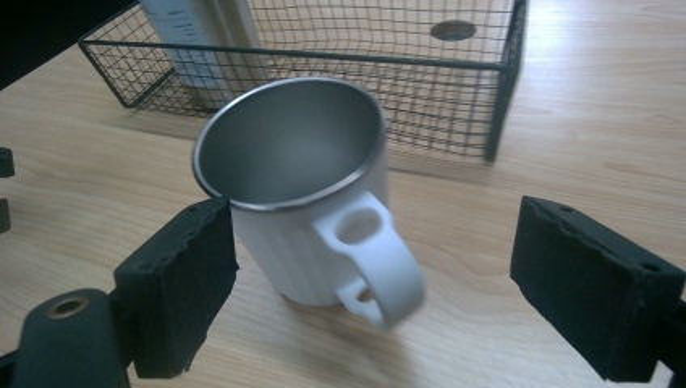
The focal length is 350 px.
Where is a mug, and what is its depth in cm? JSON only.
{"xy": [298, 162], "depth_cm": 20.8}
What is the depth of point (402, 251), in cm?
12.6
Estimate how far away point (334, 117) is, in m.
0.191
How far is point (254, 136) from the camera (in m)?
0.191
